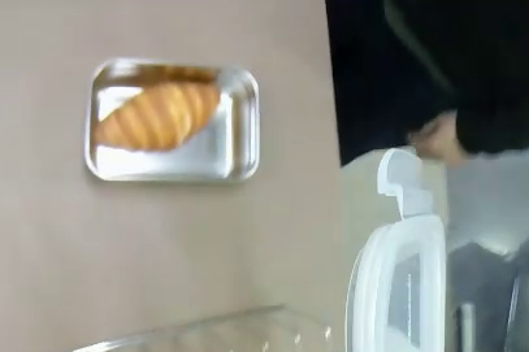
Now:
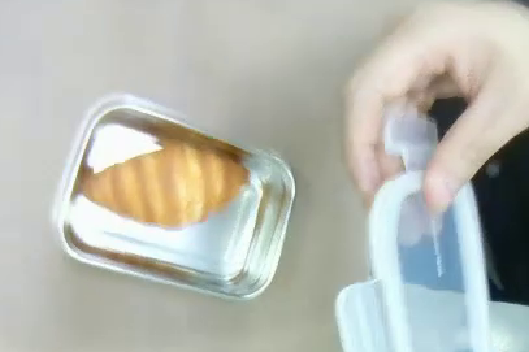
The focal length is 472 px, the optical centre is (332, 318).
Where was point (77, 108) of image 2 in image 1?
[73, 79]
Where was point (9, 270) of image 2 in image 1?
[50, 213]
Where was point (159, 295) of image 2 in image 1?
[175, 202]
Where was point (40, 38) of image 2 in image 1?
[29, 37]
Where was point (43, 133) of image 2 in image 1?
[52, 104]
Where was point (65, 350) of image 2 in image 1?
[110, 264]
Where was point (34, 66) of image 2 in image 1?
[30, 59]
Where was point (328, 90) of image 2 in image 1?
[262, 18]
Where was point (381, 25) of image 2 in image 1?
out of view
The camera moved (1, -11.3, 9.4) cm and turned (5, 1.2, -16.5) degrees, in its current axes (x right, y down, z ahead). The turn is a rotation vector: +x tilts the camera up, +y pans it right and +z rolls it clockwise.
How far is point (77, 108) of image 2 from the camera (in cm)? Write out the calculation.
Same point in image 1: (73, 79)
Lens distortion: too large to triangulate
Depth ≈ 33.8 cm
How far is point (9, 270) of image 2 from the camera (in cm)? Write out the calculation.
Same point in image 1: (50, 213)
Lens distortion: too large to triangulate
Depth ≈ 33.8 cm
